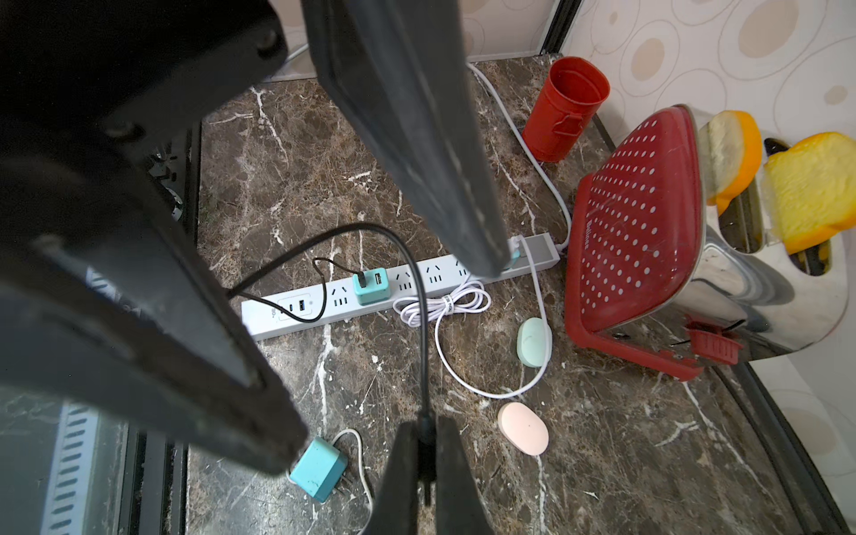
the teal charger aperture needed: 40 mm
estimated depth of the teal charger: 343 mm
